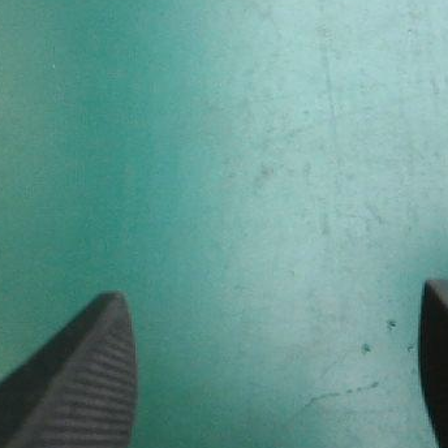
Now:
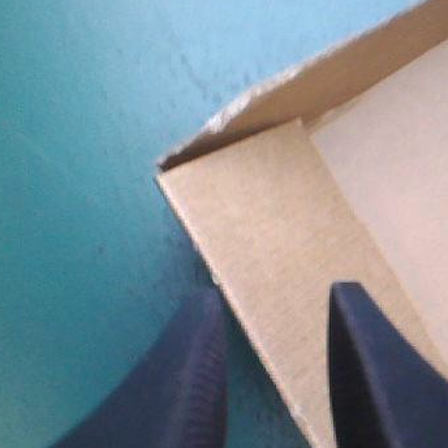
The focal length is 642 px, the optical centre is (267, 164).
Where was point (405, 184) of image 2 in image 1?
out of view
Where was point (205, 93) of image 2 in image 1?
out of view
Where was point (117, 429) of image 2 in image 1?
on the gripper
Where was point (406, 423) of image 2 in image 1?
on the gripper
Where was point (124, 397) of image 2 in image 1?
on the gripper
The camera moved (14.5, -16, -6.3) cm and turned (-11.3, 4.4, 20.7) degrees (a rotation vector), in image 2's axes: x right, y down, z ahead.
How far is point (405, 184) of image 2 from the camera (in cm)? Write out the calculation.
Same point in image 1: out of view, so can't triangulate
Depth by eye ≈ 36.1 cm
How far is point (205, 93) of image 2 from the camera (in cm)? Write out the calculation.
Same point in image 1: out of view, so can't triangulate
Depth by eye ≈ 36.5 cm
